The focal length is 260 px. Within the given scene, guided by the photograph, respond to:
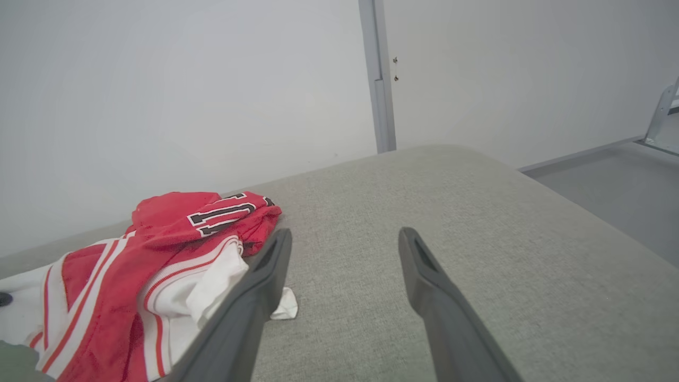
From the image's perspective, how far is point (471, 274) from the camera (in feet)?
0.715

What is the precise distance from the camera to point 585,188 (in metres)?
0.896

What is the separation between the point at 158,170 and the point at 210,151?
0.115 metres

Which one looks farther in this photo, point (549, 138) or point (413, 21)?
point (549, 138)

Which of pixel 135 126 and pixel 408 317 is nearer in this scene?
pixel 408 317

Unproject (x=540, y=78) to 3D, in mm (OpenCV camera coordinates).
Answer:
(581, -320, 737)

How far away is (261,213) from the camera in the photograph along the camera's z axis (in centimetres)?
27.6

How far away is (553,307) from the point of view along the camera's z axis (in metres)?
0.186

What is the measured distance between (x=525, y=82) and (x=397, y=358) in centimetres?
85.1

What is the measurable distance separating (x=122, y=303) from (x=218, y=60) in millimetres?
457

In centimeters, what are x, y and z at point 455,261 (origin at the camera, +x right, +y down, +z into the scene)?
(10.3, 6.3, 23.0)

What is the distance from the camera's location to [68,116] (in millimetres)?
468

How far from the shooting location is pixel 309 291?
0.742ft

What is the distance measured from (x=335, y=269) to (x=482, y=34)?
710mm

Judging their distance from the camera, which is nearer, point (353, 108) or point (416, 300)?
point (416, 300)

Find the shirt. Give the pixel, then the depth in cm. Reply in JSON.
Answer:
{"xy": [105, 266], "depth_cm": 19.5}

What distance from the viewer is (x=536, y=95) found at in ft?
2.483

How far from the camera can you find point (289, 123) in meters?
0.573
